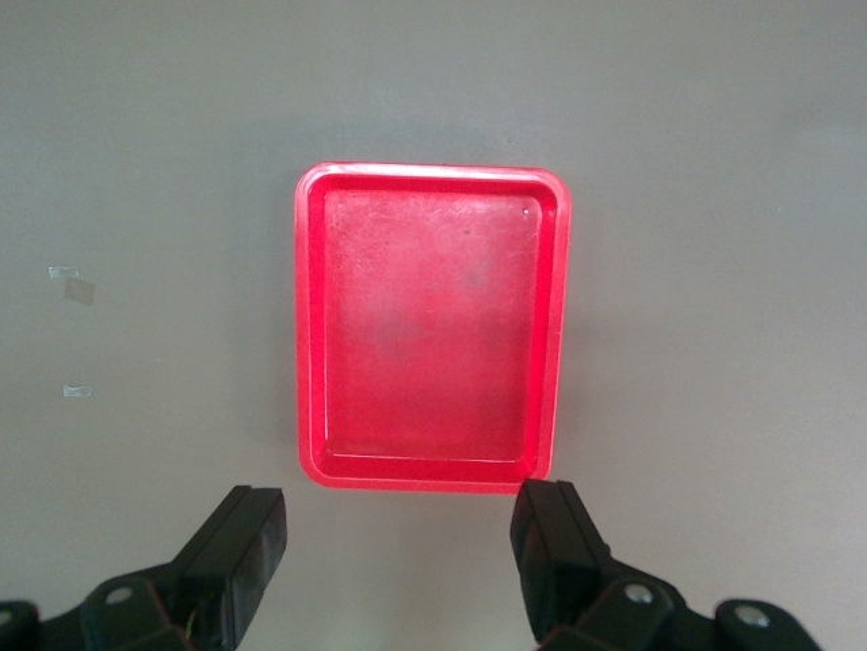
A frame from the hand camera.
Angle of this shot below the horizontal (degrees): 79
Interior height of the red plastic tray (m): 0.03
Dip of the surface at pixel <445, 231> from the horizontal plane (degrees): 0
